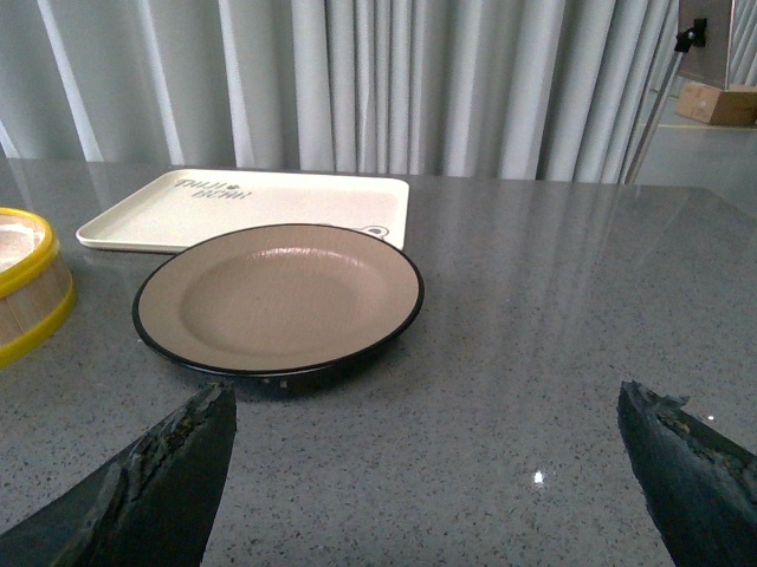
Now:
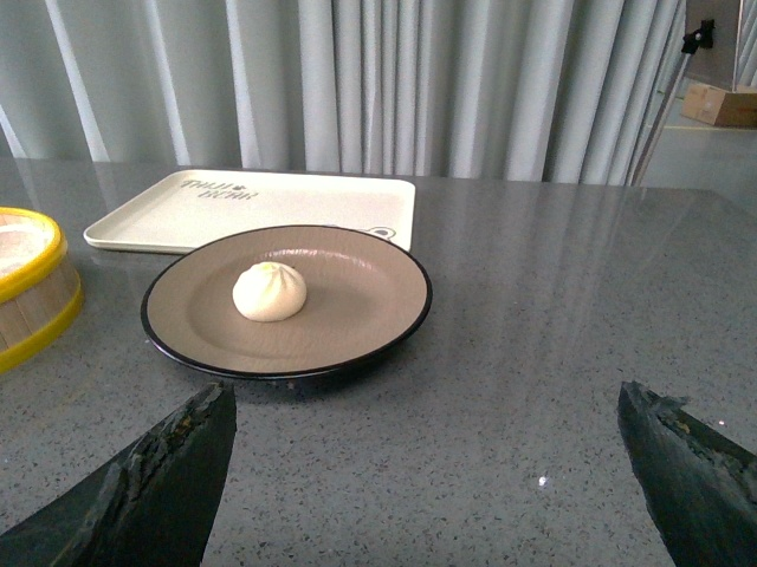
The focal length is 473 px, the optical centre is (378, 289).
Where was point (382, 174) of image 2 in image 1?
[376, 172]
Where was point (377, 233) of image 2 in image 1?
[371, 231]
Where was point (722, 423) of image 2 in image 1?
[711, 418]
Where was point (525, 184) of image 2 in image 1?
[519, 183]
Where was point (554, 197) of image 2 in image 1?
[547, 196]
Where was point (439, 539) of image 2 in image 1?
[429, 534]
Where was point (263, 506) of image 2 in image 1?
[254, 503]
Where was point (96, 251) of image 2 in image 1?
[89, 250]
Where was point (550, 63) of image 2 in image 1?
[543, 61]
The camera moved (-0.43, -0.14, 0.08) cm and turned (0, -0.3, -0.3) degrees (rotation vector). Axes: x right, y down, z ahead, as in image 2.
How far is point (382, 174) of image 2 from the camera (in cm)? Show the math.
Match in image 1: (376, 172)
Lens distortion: small
Corrected for the turn = (376, 172) rotated by (0, 0.3, 0.3) degrees = (379, 172)
Parallax in x = 379 - 382 = -3 px, too small to triangulate
Depth by eye ≈ 79.6 cm
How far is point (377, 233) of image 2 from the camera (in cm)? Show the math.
Match in image 1: (371, 231)
Lens distortion: small
Corrected for the turn = (371, 231) rotated by (0, 0.3, 0.3) degrees = (374, 231)
Parallax in x = 374 - 377 = -3 px, too small to triangulate
Depth by eye ≈ 57.7 cm
